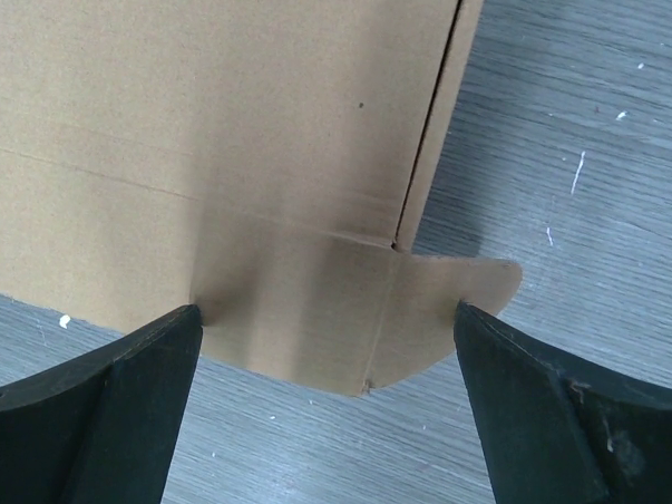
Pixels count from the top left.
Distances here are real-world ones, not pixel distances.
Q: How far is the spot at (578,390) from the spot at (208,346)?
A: ~11.7 centimetres.
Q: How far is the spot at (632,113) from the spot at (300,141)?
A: ~13.0 centimetres.
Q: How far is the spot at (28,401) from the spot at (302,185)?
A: ~8.5 centimetres.
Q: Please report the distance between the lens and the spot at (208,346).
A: ~15.3 centimetres.
